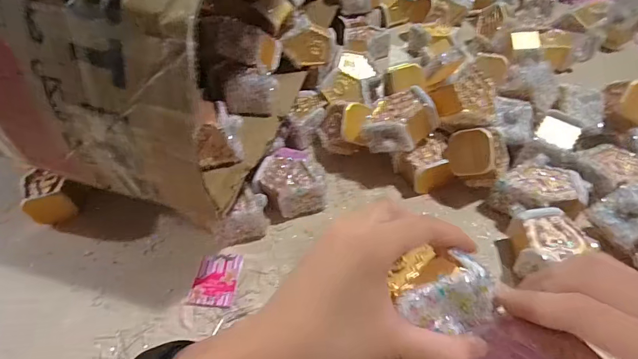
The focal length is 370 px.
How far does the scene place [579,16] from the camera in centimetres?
60.5

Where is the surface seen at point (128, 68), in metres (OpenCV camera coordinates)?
(-0.118, -0.068, 0.227)

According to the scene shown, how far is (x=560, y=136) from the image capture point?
429 mm

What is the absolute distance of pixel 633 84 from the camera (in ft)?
1.417

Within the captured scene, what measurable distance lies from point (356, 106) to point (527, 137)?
0.202 metres

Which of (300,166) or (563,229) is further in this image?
(300,166)

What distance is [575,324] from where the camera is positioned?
6.84 inches

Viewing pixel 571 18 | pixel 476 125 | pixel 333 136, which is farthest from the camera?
pixel 571 18

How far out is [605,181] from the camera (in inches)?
15.11

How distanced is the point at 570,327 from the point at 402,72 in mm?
408

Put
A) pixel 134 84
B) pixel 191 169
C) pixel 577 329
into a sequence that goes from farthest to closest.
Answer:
pixel 191 169, pixel 134 84, pixel 577 329

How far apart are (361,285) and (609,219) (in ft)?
0.979

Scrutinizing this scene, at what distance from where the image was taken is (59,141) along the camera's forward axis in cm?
29.0

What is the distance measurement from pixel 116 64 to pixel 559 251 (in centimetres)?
38.2

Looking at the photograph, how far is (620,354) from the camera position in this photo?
16.2 centimetres

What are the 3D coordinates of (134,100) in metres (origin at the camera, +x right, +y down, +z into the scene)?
(-0.119, -0.051, 0.237)

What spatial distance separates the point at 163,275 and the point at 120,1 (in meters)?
0.280

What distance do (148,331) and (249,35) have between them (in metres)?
0.340

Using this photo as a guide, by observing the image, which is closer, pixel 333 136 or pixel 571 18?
pixel 333 136

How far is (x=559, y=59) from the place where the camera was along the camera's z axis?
602 mm

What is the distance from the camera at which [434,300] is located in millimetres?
202

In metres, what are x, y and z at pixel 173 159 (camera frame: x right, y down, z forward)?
(-0.101, -0.014, 0.255)

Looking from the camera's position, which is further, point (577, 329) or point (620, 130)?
point (620, 130)
